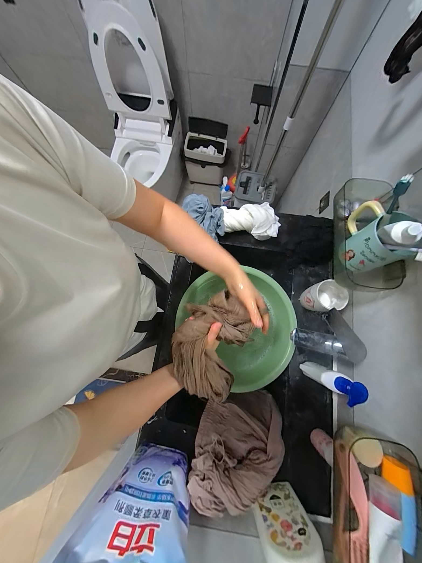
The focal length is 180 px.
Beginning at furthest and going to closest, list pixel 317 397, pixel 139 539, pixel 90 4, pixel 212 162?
pixel 212 162 > pixel 90 4 > pixel 317 397 > pixel 139 539

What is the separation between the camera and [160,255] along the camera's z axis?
1.470 m

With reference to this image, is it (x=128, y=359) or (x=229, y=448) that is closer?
(x=229, y=448)

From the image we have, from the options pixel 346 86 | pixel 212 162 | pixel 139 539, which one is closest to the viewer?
pixel 139 539

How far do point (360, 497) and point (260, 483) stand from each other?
19.6 cm

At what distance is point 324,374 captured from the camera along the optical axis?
40.5 cm

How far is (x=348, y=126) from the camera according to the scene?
2.579 ft

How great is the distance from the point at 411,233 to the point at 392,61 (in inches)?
13.51

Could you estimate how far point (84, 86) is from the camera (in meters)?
1.132

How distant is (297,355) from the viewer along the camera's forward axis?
51.9 centimetres

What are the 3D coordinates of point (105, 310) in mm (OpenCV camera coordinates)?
(-137, 37, 236)

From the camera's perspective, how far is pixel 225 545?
0.355 m

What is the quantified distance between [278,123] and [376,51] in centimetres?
35.1

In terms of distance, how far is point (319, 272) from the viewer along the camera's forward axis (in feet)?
1.873

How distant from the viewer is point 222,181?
4.779ft

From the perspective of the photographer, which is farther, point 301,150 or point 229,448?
point 301,150

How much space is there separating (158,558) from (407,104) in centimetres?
99.3

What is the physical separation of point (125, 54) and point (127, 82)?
0.460 feet

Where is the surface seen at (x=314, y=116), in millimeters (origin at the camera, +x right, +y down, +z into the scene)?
(468, -745, 821)

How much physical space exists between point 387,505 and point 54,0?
2074mm

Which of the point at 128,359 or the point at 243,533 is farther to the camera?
the point at 128,359

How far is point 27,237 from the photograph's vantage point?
159 millimetres

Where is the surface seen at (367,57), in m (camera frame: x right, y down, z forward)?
(0.506, -0.724, 0.588)
